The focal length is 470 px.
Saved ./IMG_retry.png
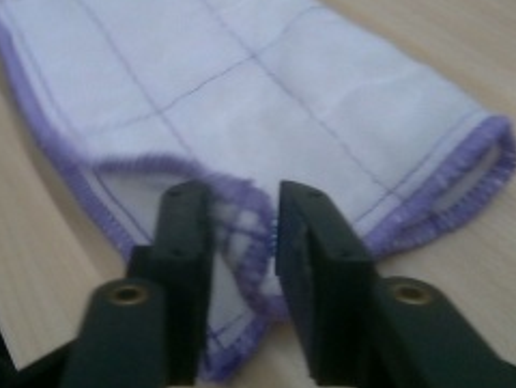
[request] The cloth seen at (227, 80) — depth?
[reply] Depth: 0.182 metres.
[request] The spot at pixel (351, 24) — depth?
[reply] It's 0.193 metres away.
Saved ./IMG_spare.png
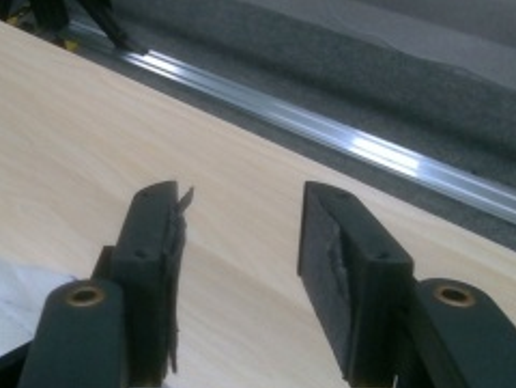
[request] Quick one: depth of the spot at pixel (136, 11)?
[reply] I'd say 1.577 metres.
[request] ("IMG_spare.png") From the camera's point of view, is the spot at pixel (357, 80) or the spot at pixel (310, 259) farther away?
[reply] I think the spot at pixel (357, 80).
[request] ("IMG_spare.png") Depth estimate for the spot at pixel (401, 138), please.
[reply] It's about 1.266 metres away.
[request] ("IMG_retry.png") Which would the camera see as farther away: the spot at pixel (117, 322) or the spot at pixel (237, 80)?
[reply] The more distant is the spot at pixel (237, 80).
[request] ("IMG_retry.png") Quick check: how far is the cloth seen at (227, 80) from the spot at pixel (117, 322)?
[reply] 0.135 metres
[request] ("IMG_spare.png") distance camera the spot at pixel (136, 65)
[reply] That's 1.383 metres.
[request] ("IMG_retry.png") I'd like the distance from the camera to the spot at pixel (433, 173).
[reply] Around 0.139 metres.
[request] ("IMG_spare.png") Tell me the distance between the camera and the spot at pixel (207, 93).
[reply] Close to 1.320 metres.
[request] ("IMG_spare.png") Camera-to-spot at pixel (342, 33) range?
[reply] Around 1.522 metres.
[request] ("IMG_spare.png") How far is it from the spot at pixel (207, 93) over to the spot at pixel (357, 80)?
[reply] 0.437 metres
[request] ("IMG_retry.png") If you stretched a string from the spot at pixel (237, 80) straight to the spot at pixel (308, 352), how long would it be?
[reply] Looks like 0.125 metres.
